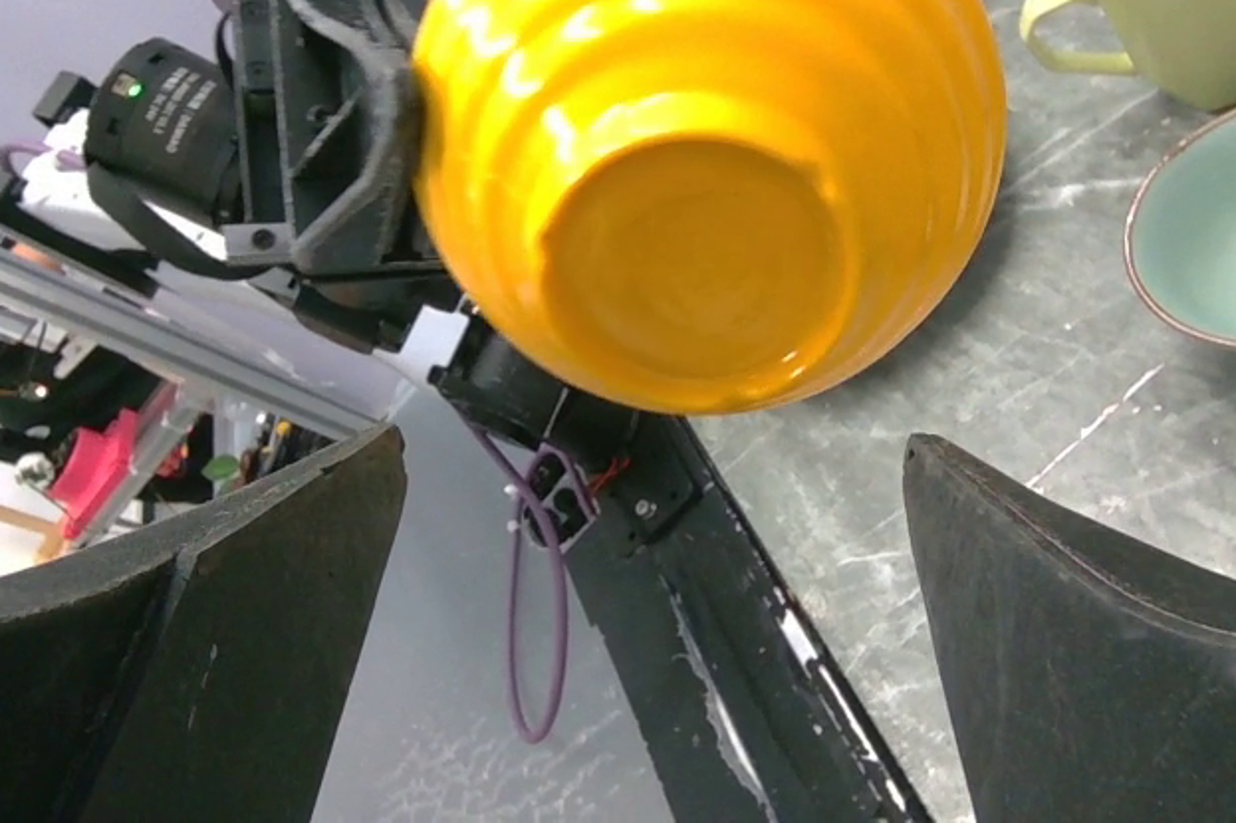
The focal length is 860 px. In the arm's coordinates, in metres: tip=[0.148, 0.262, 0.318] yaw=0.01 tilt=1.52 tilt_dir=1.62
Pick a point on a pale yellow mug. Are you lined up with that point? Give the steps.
Pale yellow mug: pixel (1219, 20)
Where the gripper would land if it went straight down: (1160, 746)
Error right in the image ~ 0.132 m
Error up in the image ~ 0.273 m
Image right, in the arm's axes = (cos(yaw), sin(yaw)) = (cos(0.01), sin(0.01)) = (1.000, 0.010)
Image up, in the arm's axes = (-sin(yaw), cos(yaw)) = (-0.010, 1.000)
Move = error right * image right + error up * image up = 0.132 * (1.000, 0.010) + 0.273 * (-0.010, 1.000) = (0.129, 0.274) m
New position = tip + move = (0.148, 0.262) + (0.129, 0.274) = (0.277, 0.536) m
Distance to move = sqrt(0.129**2 + 0.274**2) = 0.303 m
Lined up (within 0.02 m)? 0.303 >= 0.02, so no
